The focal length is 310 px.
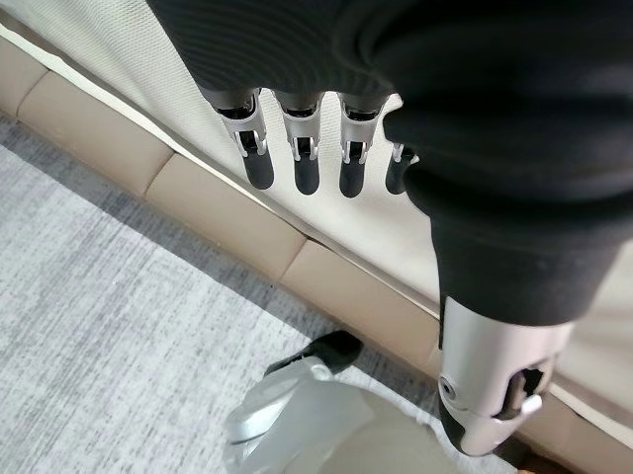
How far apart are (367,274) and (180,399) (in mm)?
412

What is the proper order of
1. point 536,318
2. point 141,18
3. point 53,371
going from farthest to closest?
1. point 53,371
2. point 141,18
3. point 536,318

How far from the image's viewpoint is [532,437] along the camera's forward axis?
47.0 cm

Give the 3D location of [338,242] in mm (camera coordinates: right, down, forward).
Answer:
(22, -18, 440)

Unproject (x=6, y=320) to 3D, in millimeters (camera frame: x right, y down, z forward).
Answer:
(-560, 116, 543)

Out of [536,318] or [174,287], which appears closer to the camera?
[536,318]

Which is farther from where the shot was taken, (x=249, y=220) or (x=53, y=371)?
(x=53, y=371)

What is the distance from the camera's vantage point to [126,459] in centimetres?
52.4

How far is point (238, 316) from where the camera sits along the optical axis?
0.61 meters

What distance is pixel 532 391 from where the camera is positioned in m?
0.08

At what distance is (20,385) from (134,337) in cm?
18.9

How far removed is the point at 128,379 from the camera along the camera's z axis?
55.5 cm

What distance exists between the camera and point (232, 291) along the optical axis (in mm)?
623

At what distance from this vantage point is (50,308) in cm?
56.2

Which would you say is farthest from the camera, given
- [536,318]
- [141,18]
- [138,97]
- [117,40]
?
[138,97]

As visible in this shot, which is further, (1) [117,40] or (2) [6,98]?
(2) [6,98]

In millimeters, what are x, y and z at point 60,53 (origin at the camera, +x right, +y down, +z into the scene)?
(-369, -283, 431)

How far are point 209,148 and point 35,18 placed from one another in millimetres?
278

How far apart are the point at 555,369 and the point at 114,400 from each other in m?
0.70

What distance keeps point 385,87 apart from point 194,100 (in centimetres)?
37.5

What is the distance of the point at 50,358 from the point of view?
0.54 m

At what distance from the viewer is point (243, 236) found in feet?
1.49

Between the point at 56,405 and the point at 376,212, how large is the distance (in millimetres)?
622
